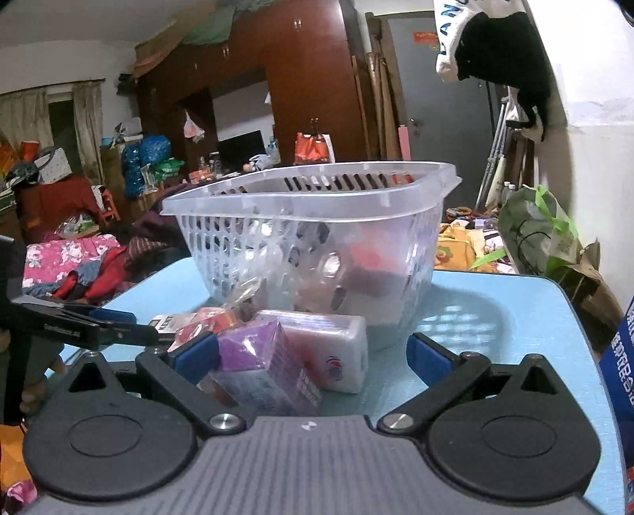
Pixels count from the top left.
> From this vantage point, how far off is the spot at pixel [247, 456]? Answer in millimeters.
45 mm
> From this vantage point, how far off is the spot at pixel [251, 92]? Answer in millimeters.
2688 mm
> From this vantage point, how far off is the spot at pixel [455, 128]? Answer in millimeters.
2058 mm
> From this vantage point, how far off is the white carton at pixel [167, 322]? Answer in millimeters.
268 mm
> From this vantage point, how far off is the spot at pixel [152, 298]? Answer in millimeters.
362 mm
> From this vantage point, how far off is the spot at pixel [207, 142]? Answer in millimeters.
2996 mm
